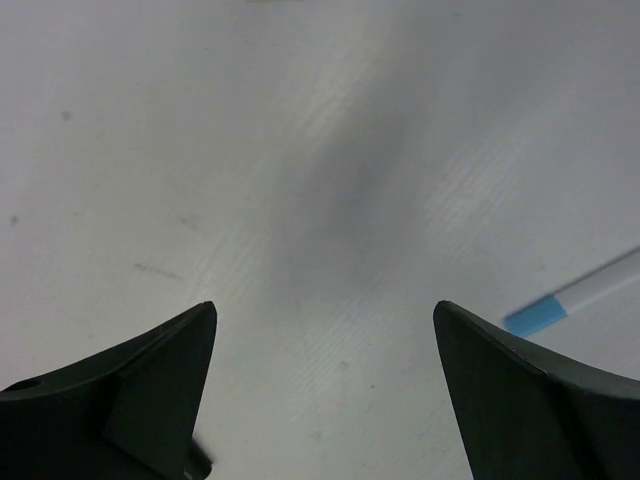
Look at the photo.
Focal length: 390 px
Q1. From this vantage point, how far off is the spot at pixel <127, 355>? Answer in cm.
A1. Somewhere near 9.9cm.

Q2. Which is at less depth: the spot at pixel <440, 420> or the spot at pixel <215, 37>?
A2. The spot at pixel <215, 37> is the nearer one.

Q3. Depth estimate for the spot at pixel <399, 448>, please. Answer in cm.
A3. Roughly 25.6cm from the viewpoint.

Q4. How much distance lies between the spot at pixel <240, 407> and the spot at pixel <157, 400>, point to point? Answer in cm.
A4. approx 17.6cm

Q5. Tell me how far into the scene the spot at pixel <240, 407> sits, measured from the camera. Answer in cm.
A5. I'd say 25.8cm.

